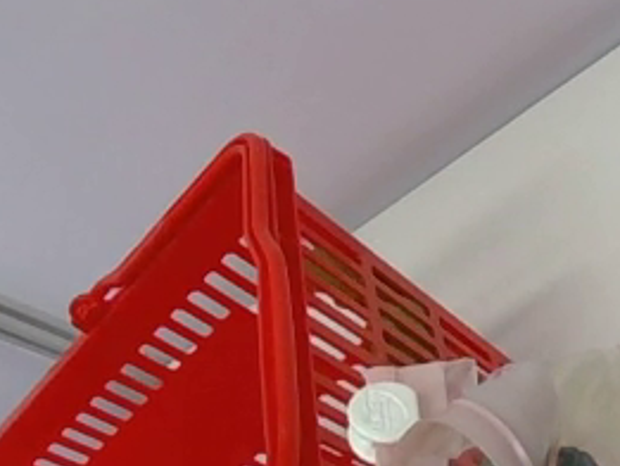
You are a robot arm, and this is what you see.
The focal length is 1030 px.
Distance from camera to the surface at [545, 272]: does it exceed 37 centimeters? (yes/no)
yes
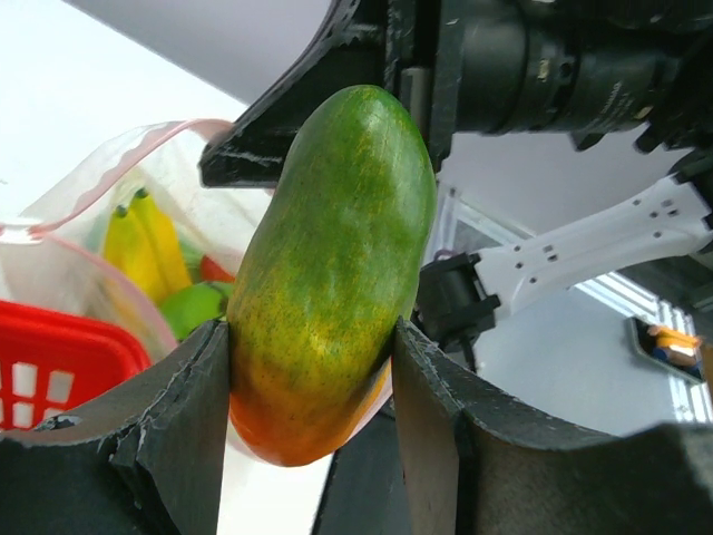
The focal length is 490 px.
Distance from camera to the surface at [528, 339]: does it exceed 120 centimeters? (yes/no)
no
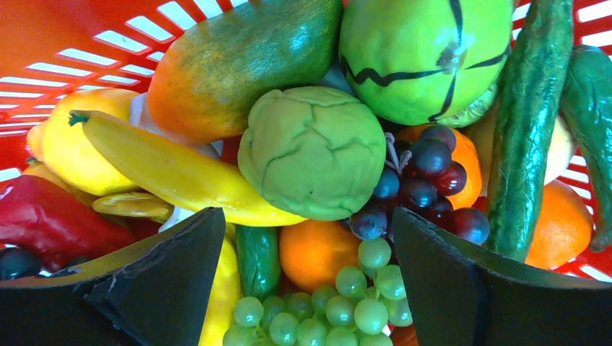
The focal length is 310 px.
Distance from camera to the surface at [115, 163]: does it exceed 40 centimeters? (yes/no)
no
